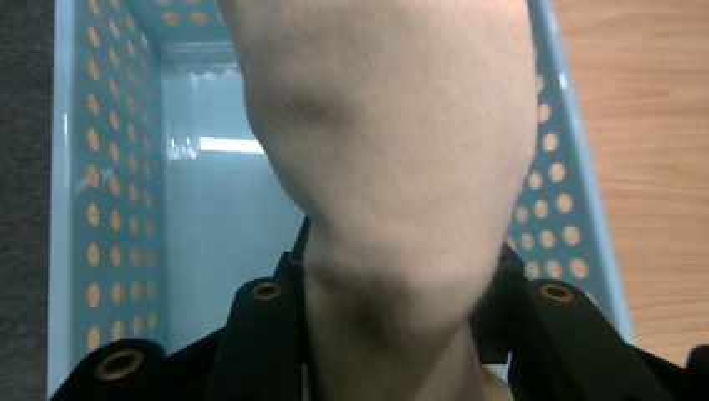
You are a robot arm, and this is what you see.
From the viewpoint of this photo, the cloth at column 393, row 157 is 0.06 m away.
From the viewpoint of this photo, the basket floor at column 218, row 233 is 0.21 m away.
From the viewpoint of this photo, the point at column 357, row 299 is 0.06 m away.
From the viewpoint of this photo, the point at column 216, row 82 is 0.23 m away.
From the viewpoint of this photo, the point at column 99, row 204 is 0.14 m away.
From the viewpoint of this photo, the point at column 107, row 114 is 0.15 m away.
